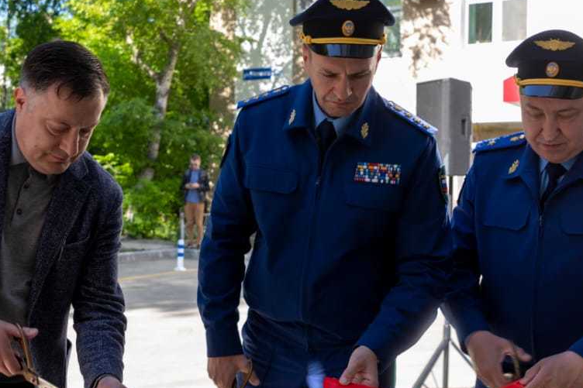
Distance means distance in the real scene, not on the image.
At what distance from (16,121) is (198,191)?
15524 millimetres

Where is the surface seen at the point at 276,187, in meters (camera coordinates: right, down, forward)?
(-0.05, -0.02, 2.72)

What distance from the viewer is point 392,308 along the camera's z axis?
2.62 m

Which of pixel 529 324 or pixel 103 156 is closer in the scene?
pixel 529 324

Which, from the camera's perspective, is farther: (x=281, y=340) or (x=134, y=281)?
(x=134, y=281)

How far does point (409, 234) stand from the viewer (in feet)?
8.84

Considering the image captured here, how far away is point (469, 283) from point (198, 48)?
1929 cm

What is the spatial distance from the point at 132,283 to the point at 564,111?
10708mm

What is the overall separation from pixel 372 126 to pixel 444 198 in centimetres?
32

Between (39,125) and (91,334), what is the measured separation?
0.67 metres

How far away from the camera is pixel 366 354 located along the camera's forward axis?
2563 mm

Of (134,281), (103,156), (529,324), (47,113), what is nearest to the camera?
(47,113)

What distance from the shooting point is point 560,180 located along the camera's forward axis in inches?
104

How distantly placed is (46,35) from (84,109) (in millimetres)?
25733

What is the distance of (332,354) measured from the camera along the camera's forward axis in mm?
2695

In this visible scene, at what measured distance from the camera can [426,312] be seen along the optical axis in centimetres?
267

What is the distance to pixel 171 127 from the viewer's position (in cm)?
2174

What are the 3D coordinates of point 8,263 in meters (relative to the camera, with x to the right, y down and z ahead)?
(-0.78, 0.19, 2.38)

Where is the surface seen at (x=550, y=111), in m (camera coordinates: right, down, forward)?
(0.75, -0.24, 2.58)

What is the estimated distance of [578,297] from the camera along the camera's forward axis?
101 inches

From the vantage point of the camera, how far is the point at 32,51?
7.62 feet

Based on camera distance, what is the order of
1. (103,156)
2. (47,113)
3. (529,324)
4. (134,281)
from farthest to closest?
1. (103,156)
2. (134,281)
3. (529,324)
4. (47,113)

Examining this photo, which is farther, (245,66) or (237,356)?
(245,66)
